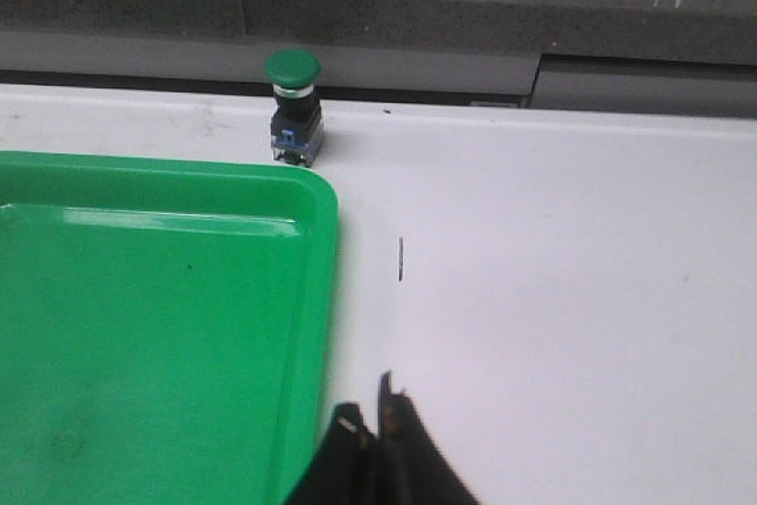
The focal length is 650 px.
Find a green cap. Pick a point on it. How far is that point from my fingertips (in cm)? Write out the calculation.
Where the fingertips would meet: at (380, 451), depth ~ 11.7 cm
Green cap: at (292, 69), depth ~ 43.8 cm
Ahead = object depth - fingertip depth = 43.8 - 11.7 = 32.1 cm
Right of the fingertips ~ -5.0 cm
Down from the fingertips ~ -16.8 cm
Straight-line distance = sqrt(ahead**2 + right**2 + down**2) = sqrt(32.1**2 + (-5.0)**2 + (-16.8)**2) = 36.6 cm
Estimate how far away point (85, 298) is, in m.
0.403
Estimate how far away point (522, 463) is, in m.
0.347
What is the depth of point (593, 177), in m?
0.489
